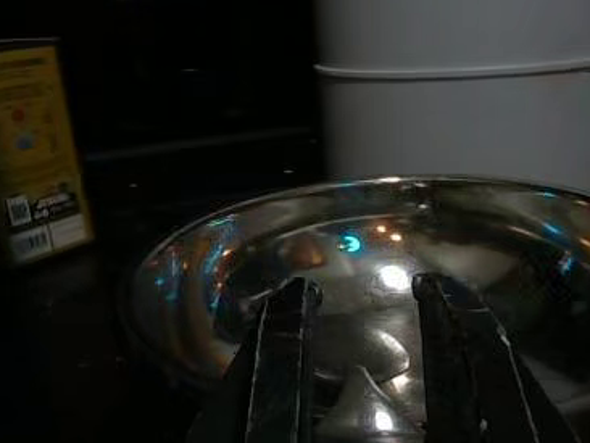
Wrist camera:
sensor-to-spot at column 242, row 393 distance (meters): 0.08
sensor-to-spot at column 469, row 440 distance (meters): 0.08
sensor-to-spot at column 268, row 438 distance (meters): 0.07
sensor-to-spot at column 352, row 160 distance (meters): 0.41
